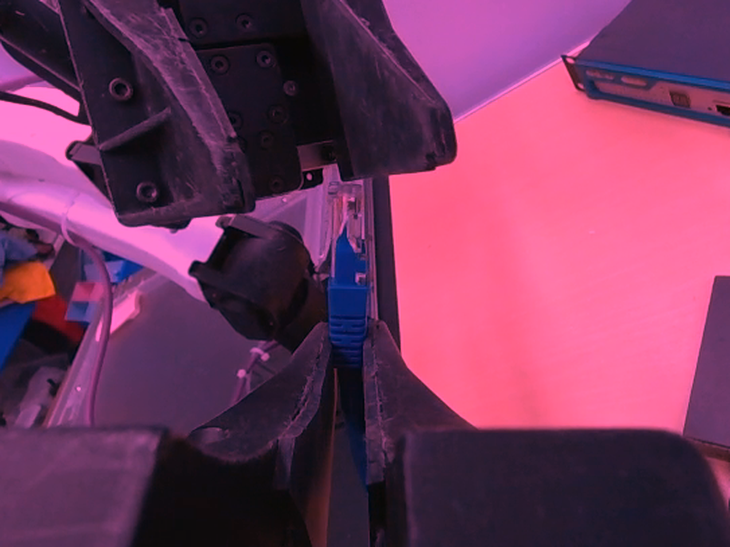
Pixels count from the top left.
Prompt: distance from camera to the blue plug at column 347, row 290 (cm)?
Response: About 12.0 cm.

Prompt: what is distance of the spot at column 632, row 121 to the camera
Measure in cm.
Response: About 43.4 cm.

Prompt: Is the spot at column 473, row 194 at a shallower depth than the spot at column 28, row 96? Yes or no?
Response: No.

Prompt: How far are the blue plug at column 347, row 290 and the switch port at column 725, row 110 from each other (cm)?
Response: About 37.4 cm.

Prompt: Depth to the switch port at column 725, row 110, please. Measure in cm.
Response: About 36.5 cm.

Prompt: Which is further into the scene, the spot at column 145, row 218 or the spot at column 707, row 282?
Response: The spot at column 707, row 282.

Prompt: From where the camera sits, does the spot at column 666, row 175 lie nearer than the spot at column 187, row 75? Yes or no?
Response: No.

